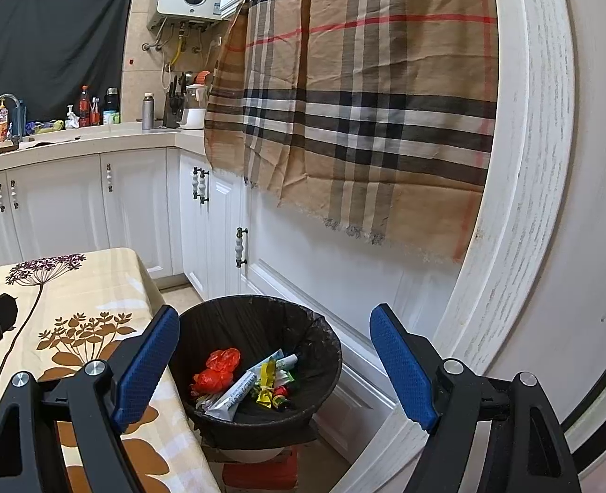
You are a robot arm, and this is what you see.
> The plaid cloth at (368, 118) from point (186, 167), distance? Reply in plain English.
It's about 94.4 cm.
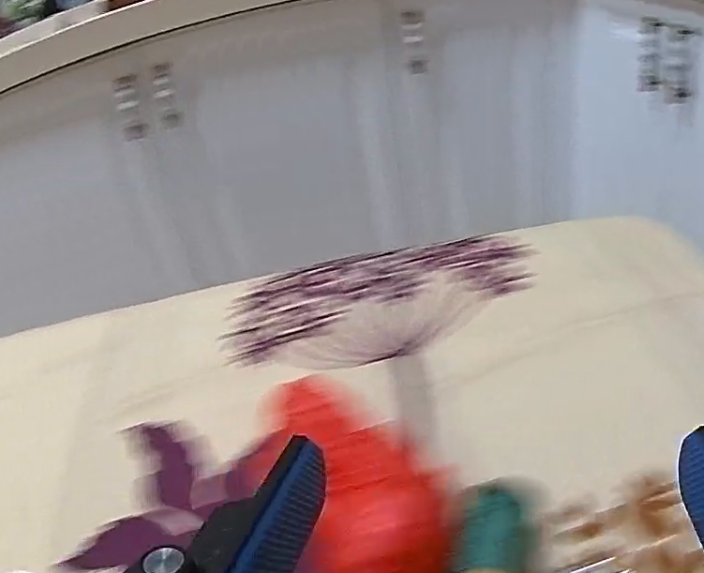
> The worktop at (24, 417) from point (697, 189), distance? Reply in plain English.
It's about 84.6 cm.
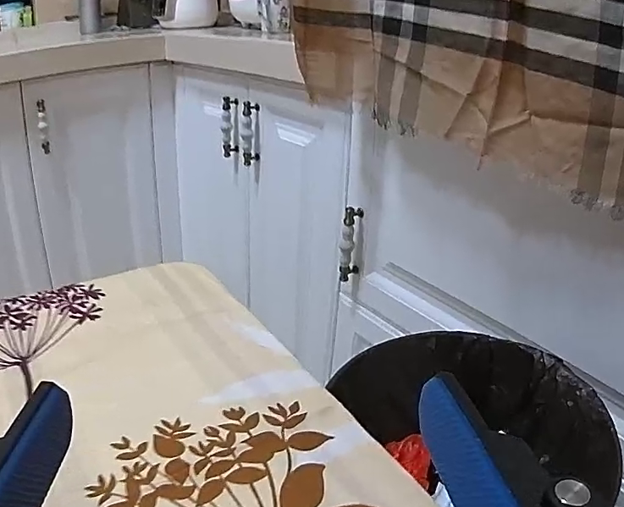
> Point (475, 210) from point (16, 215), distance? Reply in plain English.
It's about 95.4 cm.
